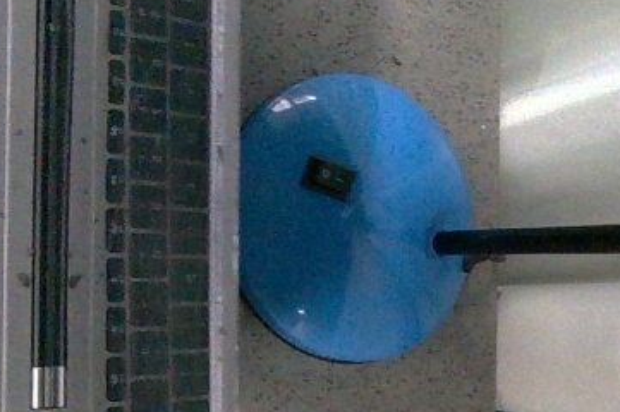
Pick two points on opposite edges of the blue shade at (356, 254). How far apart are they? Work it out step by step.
Real size ≈ 13.8 cm
Endpoints: (356, 76), (356, 361)
Apparent size = 361 - 76 = 285 px
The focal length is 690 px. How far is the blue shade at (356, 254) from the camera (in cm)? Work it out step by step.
Distance = focal length * real size / apparent size = 690 * 13.8 / 285 = 33.4 cm
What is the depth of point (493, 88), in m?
0.40
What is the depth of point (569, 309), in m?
0.37
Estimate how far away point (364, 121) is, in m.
0.32
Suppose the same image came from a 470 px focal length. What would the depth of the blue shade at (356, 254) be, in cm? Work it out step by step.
Distance = focal length * real size / apparent size = 470 * 13.8 / 285 = 22.8 cm
